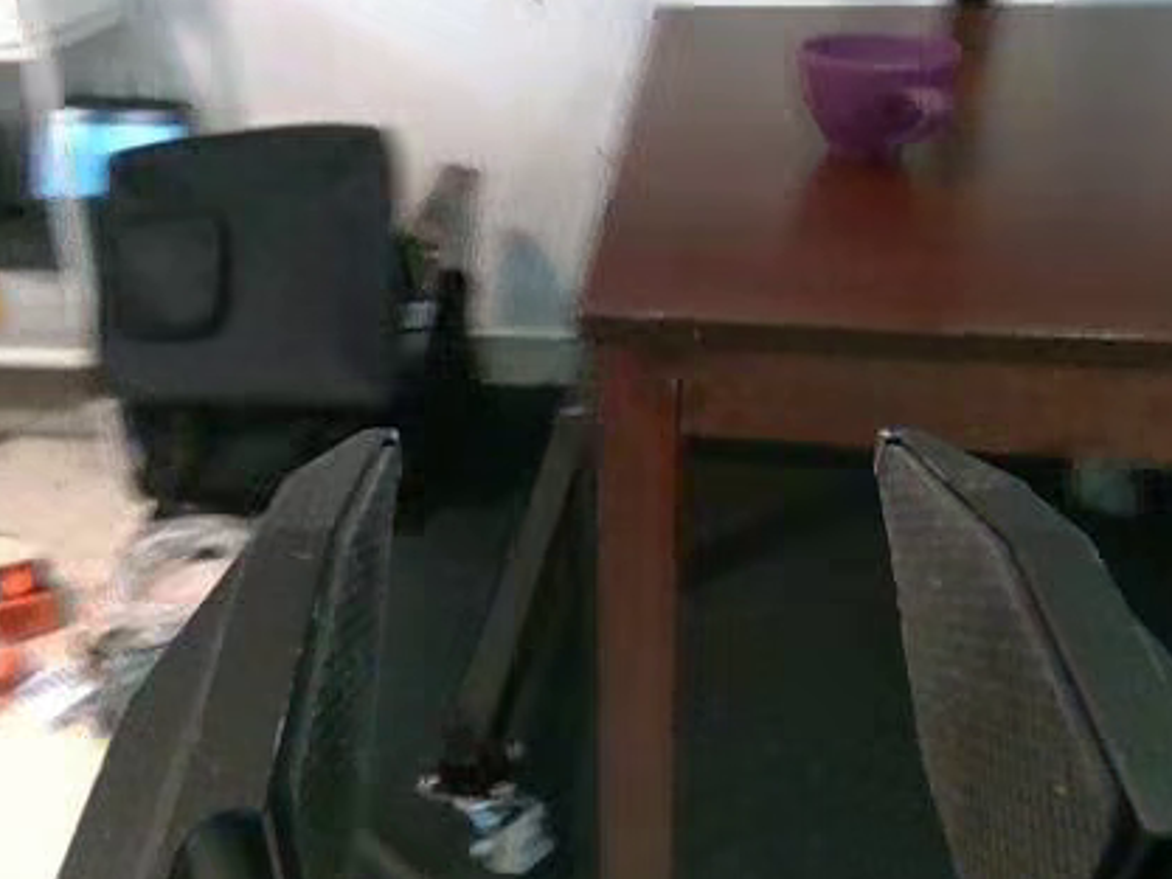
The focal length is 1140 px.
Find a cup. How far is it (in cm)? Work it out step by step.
Location: (872, 91)
Opposite edges: (805, 101), (954, 101)
Size in the image = 954 - 805 = 149 px
Real size ≈ 7.9 cm
Depth = focal length · real size / size in the image = 1140 · 7.9 / 149 = 60.4 cm
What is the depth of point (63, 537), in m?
1.364
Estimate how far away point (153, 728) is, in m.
0.075
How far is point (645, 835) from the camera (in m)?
0.659
